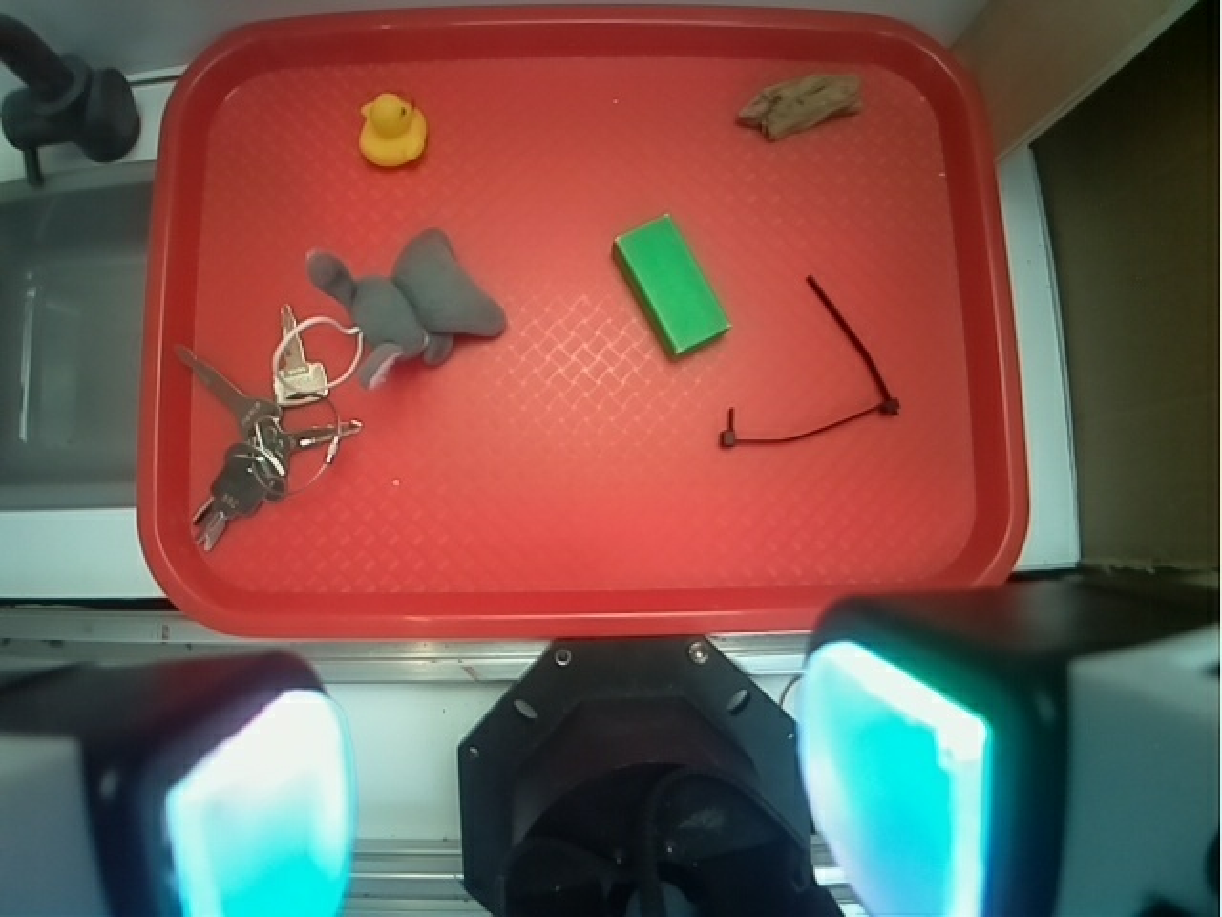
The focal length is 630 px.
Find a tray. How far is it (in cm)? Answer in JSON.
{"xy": [573, 600], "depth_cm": 27.8}
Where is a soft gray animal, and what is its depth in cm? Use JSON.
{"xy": [405, 302], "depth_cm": 25.8}
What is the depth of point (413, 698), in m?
0.279
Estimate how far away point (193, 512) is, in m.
0.282
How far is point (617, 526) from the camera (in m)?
0.286
